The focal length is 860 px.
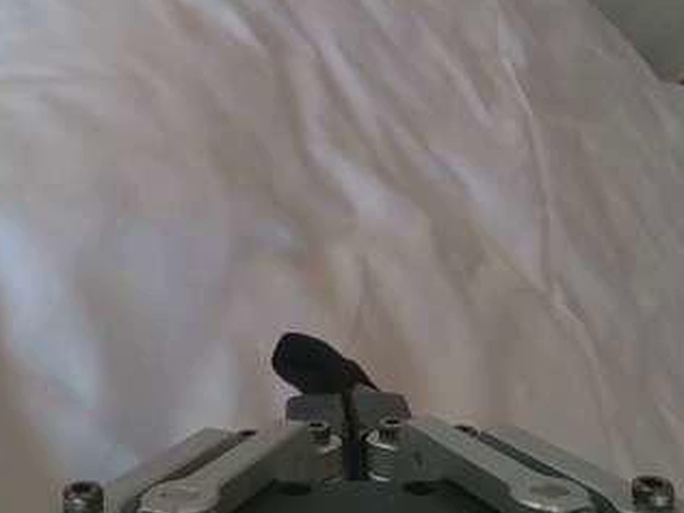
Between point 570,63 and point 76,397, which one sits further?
point 570,63

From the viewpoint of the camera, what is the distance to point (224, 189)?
31.5 cm

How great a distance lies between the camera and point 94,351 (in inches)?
9.47

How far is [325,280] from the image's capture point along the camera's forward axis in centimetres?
33.3

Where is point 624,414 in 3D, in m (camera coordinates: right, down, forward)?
(0.139, 0.078, 0.433)

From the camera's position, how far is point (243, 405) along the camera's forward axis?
272 millimetres

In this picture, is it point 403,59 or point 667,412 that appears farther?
point 403,59

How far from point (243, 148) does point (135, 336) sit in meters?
0.112

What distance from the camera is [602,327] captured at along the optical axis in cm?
50.3

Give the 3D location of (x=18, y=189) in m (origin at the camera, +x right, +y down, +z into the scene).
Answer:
(-0.098, -0.020, 0.253)

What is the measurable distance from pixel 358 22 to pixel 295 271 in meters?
0.272

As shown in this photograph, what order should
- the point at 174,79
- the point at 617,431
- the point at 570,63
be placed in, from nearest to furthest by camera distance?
the point at 174,79 → the point at 617,431 → the point at 570,63

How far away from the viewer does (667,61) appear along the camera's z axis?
372.5 cm

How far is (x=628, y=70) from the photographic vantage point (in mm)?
1265

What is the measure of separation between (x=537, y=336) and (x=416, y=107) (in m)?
0.175

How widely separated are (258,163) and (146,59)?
0.061 m

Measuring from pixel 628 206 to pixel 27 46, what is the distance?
55.3 centimetres

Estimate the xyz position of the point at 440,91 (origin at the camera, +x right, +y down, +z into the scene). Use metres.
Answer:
(0.064, -0.108, 0.562)

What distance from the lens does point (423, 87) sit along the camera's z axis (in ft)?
1.798

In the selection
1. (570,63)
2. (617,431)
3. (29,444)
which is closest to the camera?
(29,444)

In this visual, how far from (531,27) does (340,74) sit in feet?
1.593

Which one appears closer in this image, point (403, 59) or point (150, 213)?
point (150, 213)

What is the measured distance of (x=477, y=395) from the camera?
0.347 m
